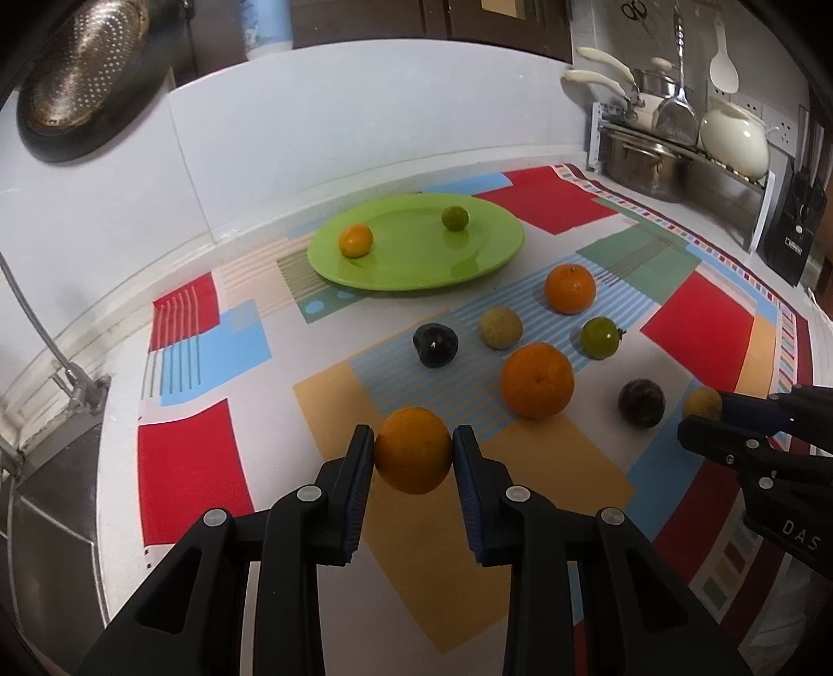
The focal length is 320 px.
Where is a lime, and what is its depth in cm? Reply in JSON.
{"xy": [454, 217], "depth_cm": 31.7}
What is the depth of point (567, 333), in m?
0.213
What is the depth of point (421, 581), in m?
0.117
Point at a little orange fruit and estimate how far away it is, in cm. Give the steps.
Location: (355, 241)
Edges: (337, 246), (373, 237)
Apparent span = √((373 - 337)² + (246 - 237)²) = 37 px
Actual span ≈ 3.6 cm
Distance = focal length × actual span / apparent span = 320 × 3.6 / 37 = 31.1 cm
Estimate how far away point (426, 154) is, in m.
0.390
